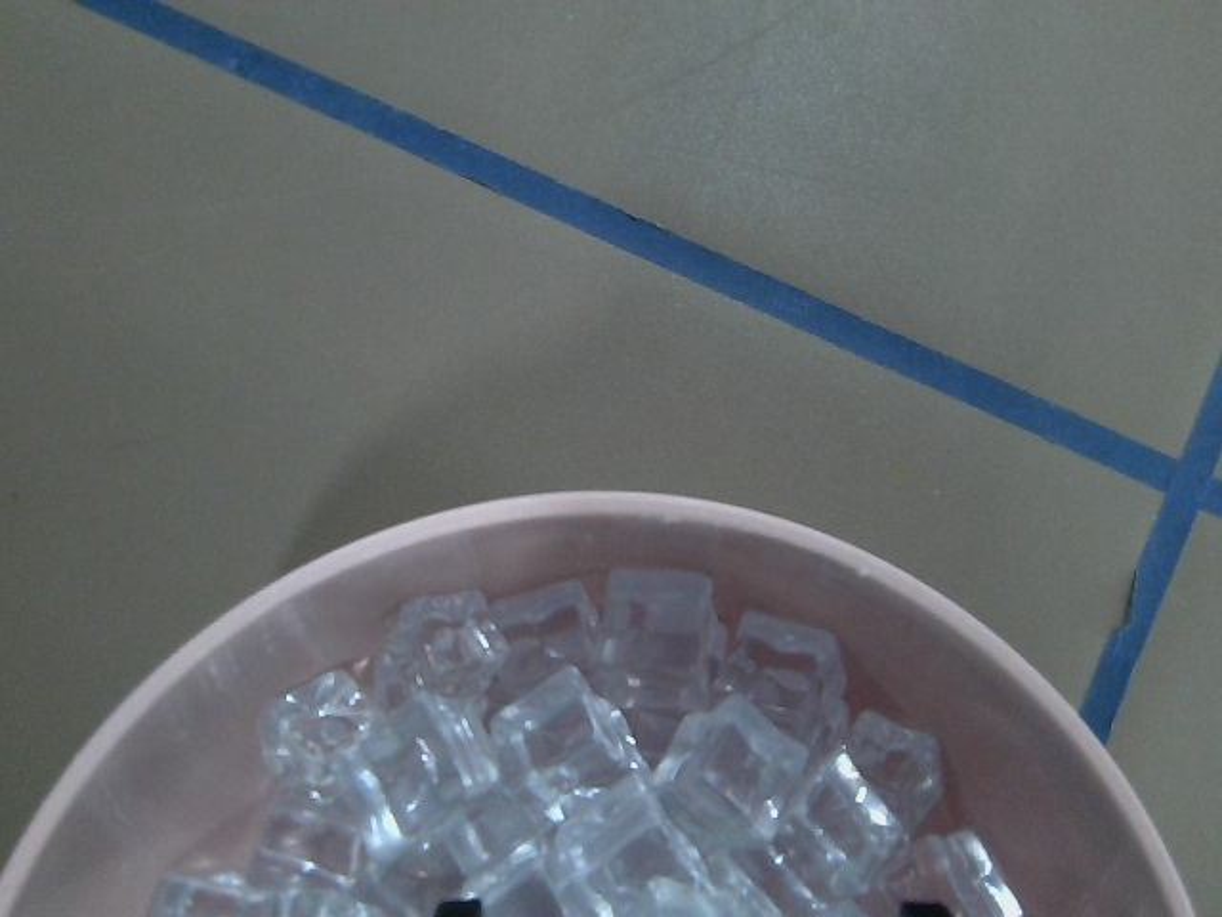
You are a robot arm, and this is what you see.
Operator: dist the pink bowl at pixel x=167, y=774 to the ice at pixel x=892, y=755?
A) 56 centimeters
B) 7 centimeters
C) 28 centimeters
D) 14 centimeters
Robot: D)
